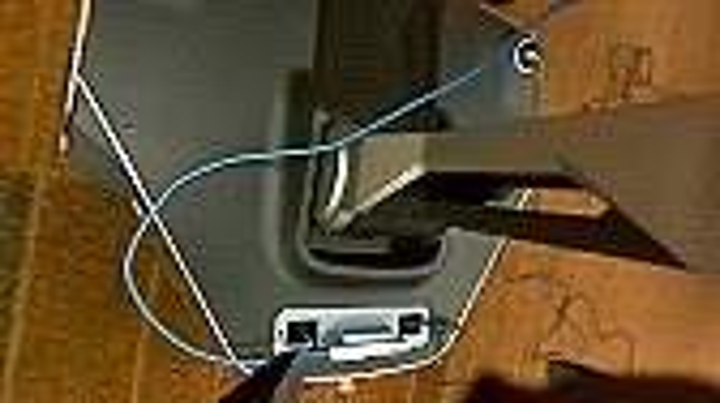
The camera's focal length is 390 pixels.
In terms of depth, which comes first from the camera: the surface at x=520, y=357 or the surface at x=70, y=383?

surface at x=70, y=383

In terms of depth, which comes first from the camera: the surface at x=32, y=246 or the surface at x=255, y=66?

surface at x=255, y=66

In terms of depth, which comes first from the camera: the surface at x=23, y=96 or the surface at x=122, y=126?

surface at x=122, y=126

